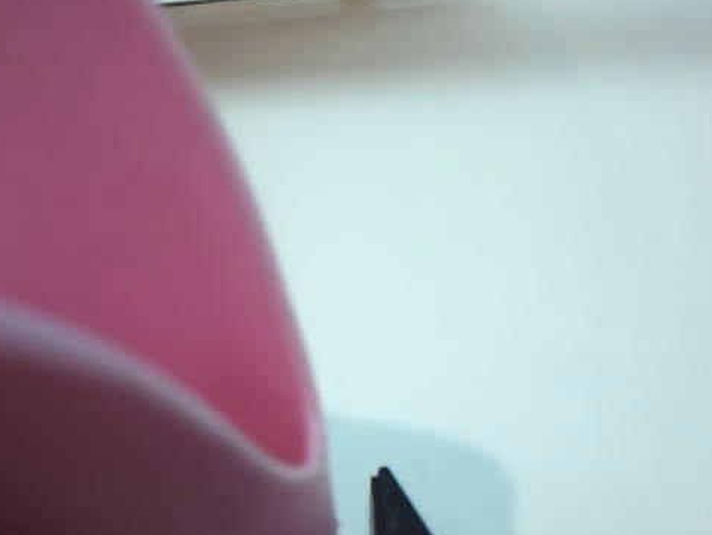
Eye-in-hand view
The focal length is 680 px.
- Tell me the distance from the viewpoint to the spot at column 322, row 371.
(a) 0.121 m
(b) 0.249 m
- b
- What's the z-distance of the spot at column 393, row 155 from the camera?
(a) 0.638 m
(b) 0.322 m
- b
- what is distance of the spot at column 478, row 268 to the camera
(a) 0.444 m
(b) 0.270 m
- b
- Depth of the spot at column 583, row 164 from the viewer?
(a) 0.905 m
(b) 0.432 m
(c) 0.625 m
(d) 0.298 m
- d
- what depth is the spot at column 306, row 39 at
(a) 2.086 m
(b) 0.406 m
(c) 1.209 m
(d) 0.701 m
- b
